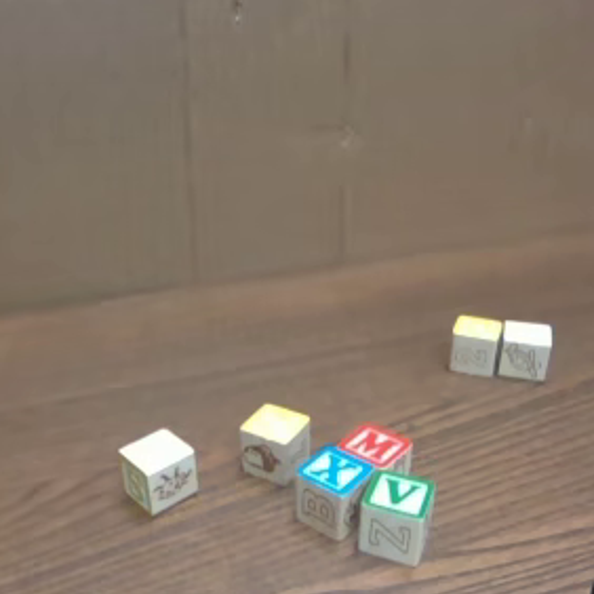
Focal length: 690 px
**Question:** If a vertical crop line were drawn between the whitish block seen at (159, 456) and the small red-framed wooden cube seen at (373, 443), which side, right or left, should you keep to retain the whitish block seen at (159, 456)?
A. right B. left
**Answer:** B. left

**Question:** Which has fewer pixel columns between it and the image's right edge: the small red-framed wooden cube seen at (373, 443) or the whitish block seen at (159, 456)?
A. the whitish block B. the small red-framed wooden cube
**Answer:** B. the small red-framed wooden cube

